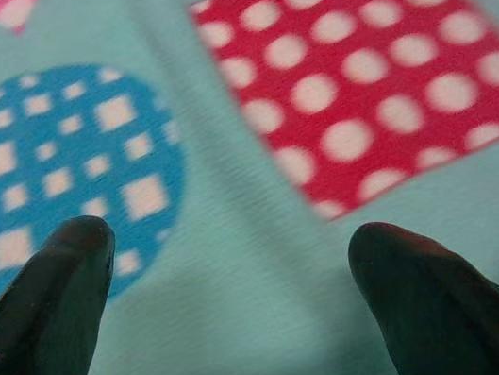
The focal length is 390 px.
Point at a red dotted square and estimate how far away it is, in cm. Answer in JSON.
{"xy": [357, 91], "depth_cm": 14.2}
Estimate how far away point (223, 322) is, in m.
0.120
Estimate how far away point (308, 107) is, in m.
0.142
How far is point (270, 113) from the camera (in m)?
0.143
